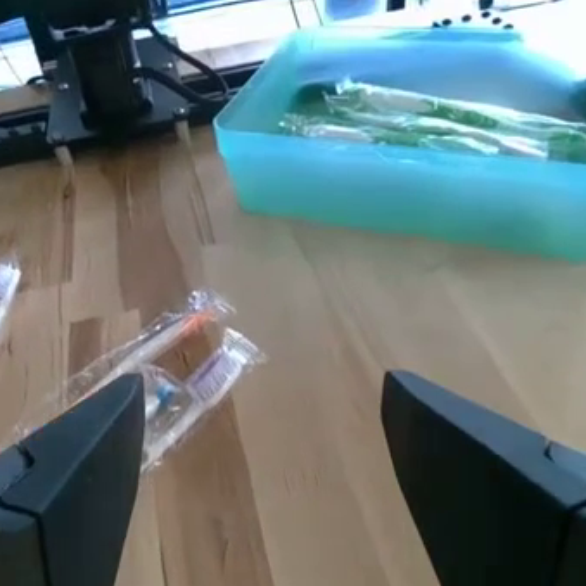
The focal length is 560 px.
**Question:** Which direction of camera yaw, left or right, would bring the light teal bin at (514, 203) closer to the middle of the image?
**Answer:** right

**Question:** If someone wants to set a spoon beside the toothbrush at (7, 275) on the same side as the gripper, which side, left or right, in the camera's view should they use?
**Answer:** right

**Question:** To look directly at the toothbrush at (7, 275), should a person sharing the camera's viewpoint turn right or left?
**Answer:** left

